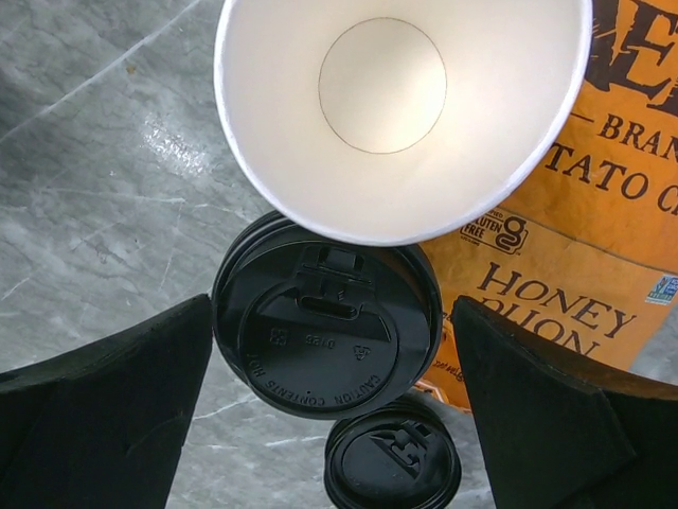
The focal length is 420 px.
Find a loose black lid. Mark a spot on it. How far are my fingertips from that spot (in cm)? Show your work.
Where the fingertips would meet: at (331, 304), depth ≈ 14.9 cm
Loose black lid: at (392, 467), depth ≈ 29.0 cm
Ahead = object depth − fingertip depth = 29.0 − 14.9 = 14.1 cm
Right of the fingertips ≈ 3.7 cm
Down from the fingertips ≈ 13.2 cm
Straight-line distance = √(ahead² + right² + down²) = √(14.1² + 3.7² + 13.2²) = 19.7 cm
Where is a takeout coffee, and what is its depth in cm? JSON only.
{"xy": [329, 330], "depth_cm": 15.4}
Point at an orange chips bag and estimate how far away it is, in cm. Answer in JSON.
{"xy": [561, 266], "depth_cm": 22.1}
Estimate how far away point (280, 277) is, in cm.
14.5
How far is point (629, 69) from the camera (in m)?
0.19
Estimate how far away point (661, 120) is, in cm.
19.1
